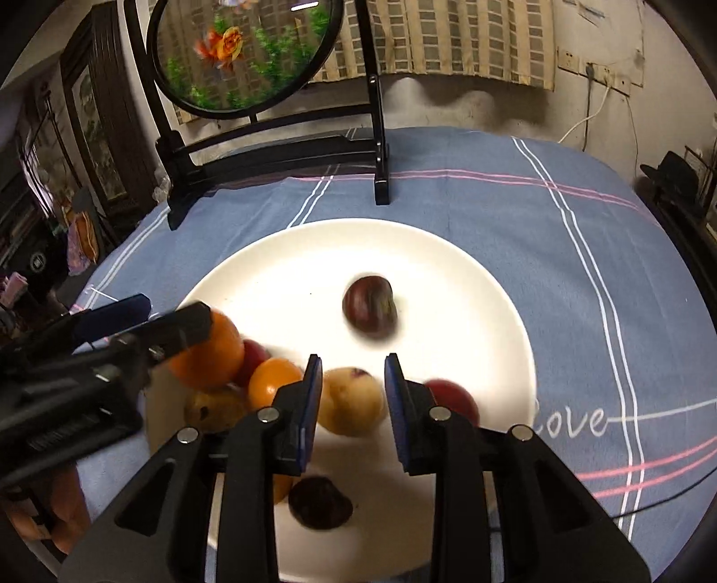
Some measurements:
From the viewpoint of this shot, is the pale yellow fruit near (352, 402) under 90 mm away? no
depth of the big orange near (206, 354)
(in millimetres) 131 mm
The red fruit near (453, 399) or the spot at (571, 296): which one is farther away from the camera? the spot at (571, 296)
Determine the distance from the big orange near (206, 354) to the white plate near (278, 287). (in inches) 4.0 in
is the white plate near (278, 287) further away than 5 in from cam yes
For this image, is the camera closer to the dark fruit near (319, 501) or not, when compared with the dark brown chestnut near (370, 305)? yes
